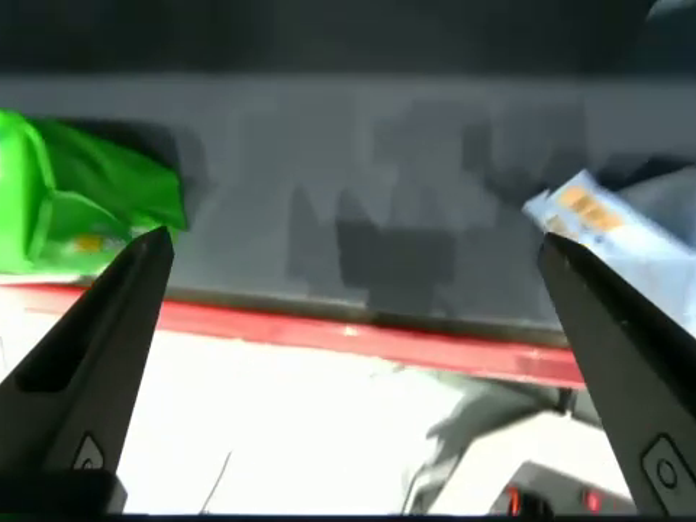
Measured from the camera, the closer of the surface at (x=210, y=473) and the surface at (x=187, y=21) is the surface at (x=187, y=21).
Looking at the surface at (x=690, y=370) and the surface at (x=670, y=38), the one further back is the surface at (x=670, y=38).
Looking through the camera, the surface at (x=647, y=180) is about 9.5 inches away.
